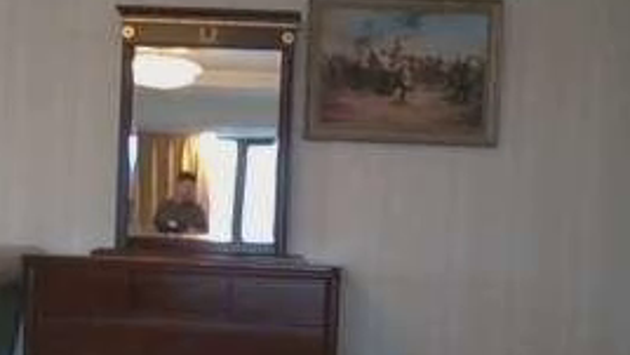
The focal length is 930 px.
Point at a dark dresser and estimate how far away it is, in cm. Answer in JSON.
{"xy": [186, 327], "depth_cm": 324.4}
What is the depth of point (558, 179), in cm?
369.0
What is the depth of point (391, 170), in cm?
368.3
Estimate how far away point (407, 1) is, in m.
3.641
